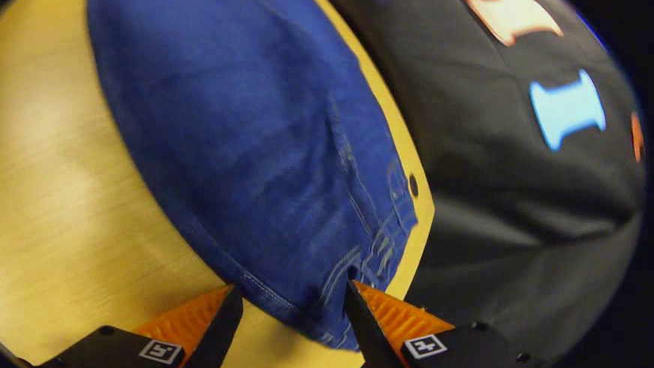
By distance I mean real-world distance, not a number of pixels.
Operator: How far would I have to move to get from the spot at x=287, y=232 to the spot at x=131, y=288 in a straight line?
Robot: Looks like 12.3 cm.
Operator: Can you see whether the spot at x=268, y=171 or the spot at x=131, y=288 is farther from the camera?
Robot: The spot at x=268, y=171 sits farther back.
Operator: Which has the larger distance to the camera, the spot at x=381, y=60 or the spot at x=214, y=132?
Robot: The spot at x=381, y=60 is more distant.
Operator: Please verify whether the lens is less than 10 cm from the spot at x=287, y=232.
Robot: No.
Operator: Give the depth of the spot at x=315, y=261 relative to the camera.
Robot: It's 19.5 cm away.
Operator: Guess how far the spot at x=354, y=30 is from the lens.
Robot: 44.4 cm.
Operator: The spot at x=381, y=60 is how far from the spot at x=214, y=132?
Robot: The distance is about 47.2 cm.
